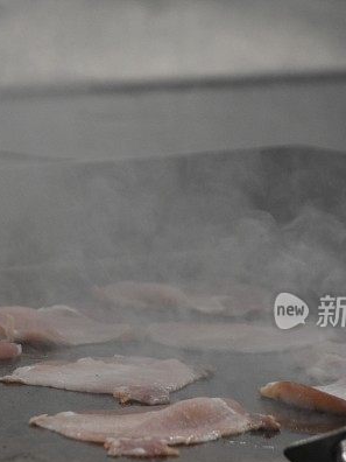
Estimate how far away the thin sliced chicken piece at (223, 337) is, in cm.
539.5
